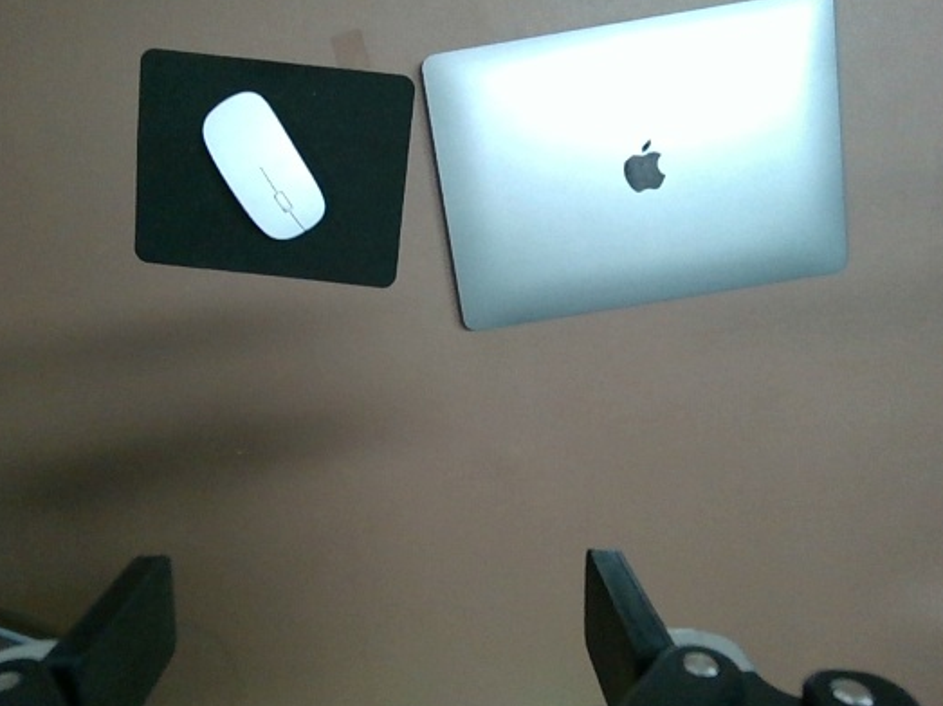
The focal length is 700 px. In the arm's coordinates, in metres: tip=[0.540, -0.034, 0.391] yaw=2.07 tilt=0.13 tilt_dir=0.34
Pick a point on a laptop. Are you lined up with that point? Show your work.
Laptop: pixel (648, 161)
Spot straight below the gripper: (424, 278)
Offset right in the picture ≈ 0.170 m
Offset up in the picture ≈ 0.087 m
Picture right, in the arm's axes = (cos(yaw), sin(yaw)) = (cos(2.07), sin(2.07)) = (-0.479, 0.878)
Picture up, in the arm's axes = (-sin(yaw), cos(yaw)) = (-0.878, -0.479)
Move = offset right × picture right + offset up × picture up = 0.170 × (-0.479, 0.878) + 0.087 × (-0.878, -0.479) = (-0.158, 0.108) m
New position = tip + move = (0.540, -0.034) + (-0.158, 0.108) = (0.382, 0.074) m
Length of the move = √((-0.158)² + 0.108²) = 0.191 m
Lined up (within 0.02 m)? 0.191 ≥ 0.02, so no
